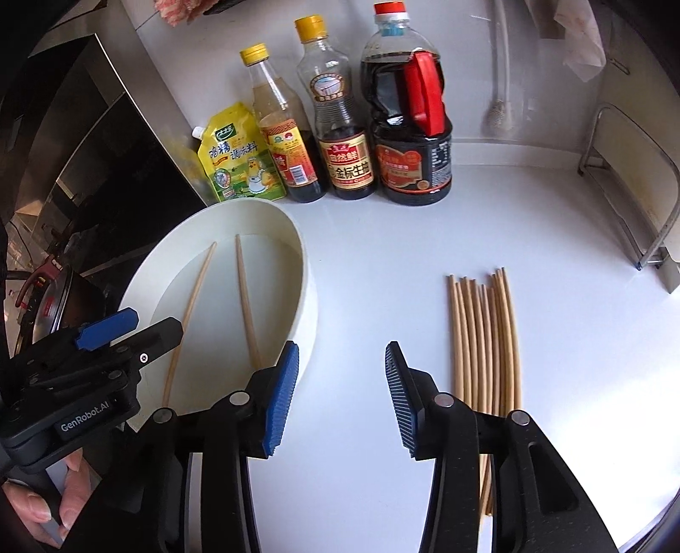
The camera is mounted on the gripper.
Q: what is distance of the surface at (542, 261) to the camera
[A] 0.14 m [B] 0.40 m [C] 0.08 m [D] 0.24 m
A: [D] 0.24 m
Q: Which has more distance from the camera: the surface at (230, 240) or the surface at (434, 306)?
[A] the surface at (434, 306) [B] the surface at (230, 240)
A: [B] the surface at (230, 240)
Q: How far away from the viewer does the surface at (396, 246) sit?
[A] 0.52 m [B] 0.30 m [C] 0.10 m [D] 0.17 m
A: [B] 0.30 m
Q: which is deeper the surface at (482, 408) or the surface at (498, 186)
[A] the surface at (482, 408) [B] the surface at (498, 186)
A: [B] the surface at (498, 186)
